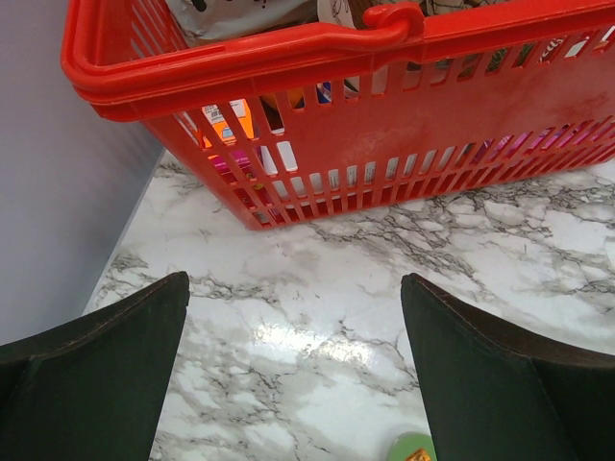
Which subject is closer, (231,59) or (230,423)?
(231,59)

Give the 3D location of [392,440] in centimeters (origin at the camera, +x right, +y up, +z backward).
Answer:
(6.8, -16.9, -30.8)

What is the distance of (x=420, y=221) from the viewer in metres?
0.384

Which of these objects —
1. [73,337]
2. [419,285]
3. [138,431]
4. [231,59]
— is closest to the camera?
[73,337]

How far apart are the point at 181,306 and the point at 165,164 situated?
0.340 metres

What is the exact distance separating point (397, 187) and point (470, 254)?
10.3 centimetres

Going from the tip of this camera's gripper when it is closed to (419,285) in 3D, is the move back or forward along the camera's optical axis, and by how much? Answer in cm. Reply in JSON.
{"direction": "back", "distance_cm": 2.1}

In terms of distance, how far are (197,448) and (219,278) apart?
15.1cm

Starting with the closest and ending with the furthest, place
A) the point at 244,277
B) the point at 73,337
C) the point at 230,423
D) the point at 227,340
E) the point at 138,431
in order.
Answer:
the point at 73,337 < the point at 138,431 < the point at 230,423 < the point at 227,340 < the point at 244,277

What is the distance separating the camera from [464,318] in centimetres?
9.6

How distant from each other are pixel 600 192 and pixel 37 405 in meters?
0.472

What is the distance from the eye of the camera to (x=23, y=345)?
0.079 m

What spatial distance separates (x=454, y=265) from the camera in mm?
362

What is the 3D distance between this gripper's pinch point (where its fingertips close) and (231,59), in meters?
0.097

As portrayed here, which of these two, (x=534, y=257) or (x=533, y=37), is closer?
(x=533, y=37)

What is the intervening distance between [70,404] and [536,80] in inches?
10.66

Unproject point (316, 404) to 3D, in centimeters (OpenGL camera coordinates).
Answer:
(0.6, -14.7, -32.3)

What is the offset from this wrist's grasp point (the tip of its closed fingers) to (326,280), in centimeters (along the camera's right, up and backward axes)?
(2.2, -2.6, -21.8)

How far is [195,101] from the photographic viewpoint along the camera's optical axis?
176mm

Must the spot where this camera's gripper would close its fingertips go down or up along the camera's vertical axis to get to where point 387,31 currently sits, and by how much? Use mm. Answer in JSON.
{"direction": "up", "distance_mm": 103}

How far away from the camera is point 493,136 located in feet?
0.929

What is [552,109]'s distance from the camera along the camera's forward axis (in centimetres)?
26.1

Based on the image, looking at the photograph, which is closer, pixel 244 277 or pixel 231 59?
pixel 231 59

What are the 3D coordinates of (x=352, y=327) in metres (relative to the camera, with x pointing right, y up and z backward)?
(0.039, -0.085, -0.347)

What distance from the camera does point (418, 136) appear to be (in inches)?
10.37

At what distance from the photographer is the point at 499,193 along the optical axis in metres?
0.389

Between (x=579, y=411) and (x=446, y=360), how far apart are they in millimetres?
49
